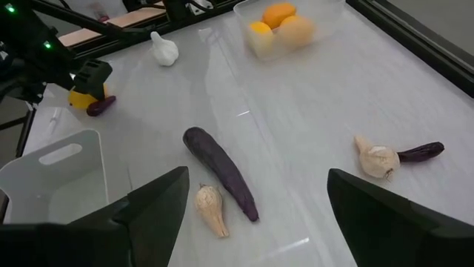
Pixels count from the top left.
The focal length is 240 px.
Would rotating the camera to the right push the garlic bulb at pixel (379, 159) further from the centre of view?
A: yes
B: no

B

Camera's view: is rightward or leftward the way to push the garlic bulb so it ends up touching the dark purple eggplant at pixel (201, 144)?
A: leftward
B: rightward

A

